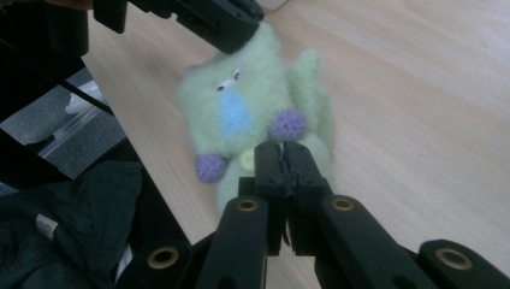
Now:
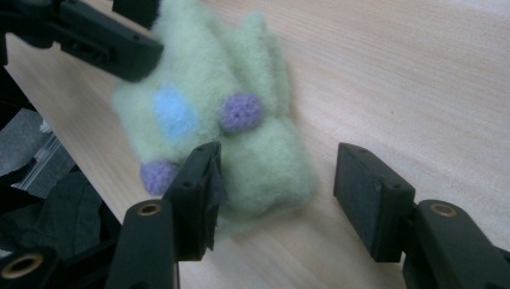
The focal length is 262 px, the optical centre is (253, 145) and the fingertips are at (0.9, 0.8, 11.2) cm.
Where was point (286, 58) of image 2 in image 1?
[327, 94]
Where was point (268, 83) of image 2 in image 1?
[313, 108]
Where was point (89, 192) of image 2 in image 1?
[128, 181]
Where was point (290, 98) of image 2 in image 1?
[328, 123]
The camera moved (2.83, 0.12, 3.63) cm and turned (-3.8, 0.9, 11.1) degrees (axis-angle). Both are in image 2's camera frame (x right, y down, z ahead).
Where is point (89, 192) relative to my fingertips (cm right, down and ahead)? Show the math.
Same point in image 1: (128, 181)
Lens distortion: small
Without the rotation = (128, 181) rotated by (3.8, -0.9, -11.1) degrees = (132, 187)
Shift in x = 132 − 89 = 43 px
Pixels from centre = 132 − 253 = -121 px
Depth = (focal length × move right − pixels from centre × move ahead) ÷ shift = (262 × 2.83 − (-121) × 3.63) ÷ 43 = (741.46 − (-439.23)) ÷ 43 = 1180.69 ÷ 43 = 27.5 cm
Right of the camera ≈ -17.5 cm
Down from the camera ≈ 4.9 cm
From the fingertips = (right, down, depth) − fingertips = (-17.5, 4.9, 27.5) − (0.9, 0.8, 11.2) = (-18.4, 4.1, 16.3) cm
Would the fingertips close on that exact spot? no
